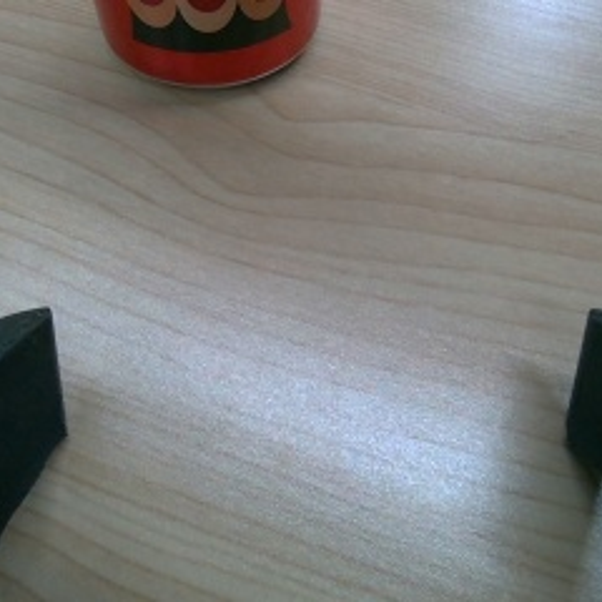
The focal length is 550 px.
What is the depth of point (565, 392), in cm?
10.2
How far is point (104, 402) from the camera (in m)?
0.101
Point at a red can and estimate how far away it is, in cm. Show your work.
Position in the image: (194, 43)
Edge pixels: (109, 42), (307, 42)
Span in the image = 307 − 109 = 198 px
Actual span ≈ 4.8 cm
Distance = focal length × actual span / span in the image = 550 × 4.8 / 198 = 13.3 cm
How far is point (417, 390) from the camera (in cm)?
10.2
